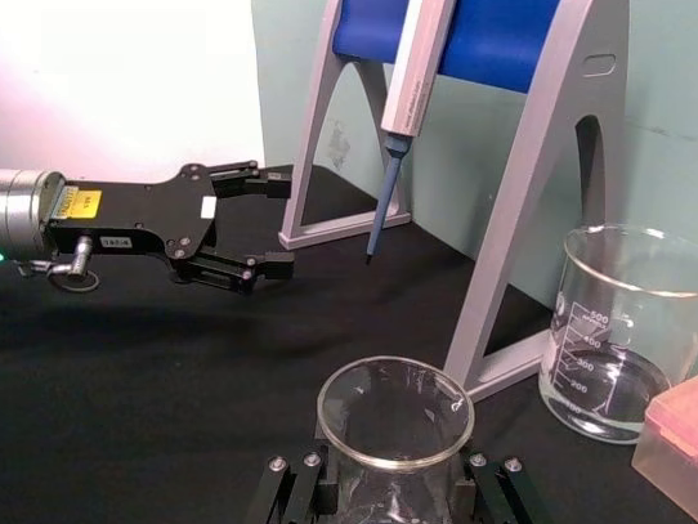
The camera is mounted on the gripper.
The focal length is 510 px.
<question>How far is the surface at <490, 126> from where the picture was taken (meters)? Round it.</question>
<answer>0.49</answer>
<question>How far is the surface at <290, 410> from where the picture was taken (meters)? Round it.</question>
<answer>0.35</answer>
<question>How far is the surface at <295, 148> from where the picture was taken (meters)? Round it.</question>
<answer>0.95</answer>
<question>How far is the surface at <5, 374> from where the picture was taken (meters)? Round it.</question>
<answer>0.38</answer>
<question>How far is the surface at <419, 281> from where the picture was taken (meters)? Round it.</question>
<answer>0.51</answer>
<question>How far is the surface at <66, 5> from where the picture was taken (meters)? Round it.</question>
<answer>0.86</answer>
